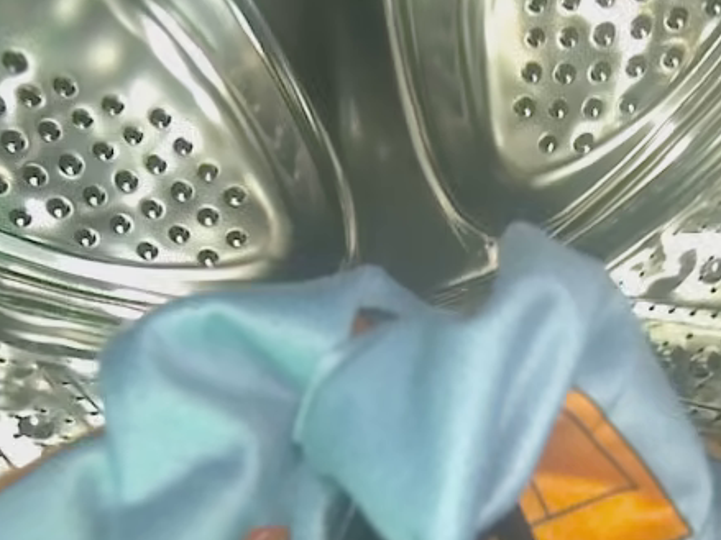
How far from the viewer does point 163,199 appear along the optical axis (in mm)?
377

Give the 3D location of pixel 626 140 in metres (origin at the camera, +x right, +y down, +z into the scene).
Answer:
(0.124, -0.060, 0.379)

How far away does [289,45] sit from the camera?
13.01 inches

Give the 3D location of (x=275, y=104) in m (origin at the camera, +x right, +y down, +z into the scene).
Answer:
(-0.034, -0.065, 0.346)

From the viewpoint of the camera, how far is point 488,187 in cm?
38.0

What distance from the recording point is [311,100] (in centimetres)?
34.4

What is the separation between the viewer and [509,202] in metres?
0.384

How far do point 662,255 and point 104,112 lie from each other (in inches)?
9.74

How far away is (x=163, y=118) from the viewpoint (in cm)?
35.5

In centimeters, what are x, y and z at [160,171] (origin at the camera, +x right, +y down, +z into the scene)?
(-8.5, -4.0, 37.0)

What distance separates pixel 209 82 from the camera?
13.48 inches

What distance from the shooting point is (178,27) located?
32.8cm

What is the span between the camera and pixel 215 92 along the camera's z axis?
0.345m
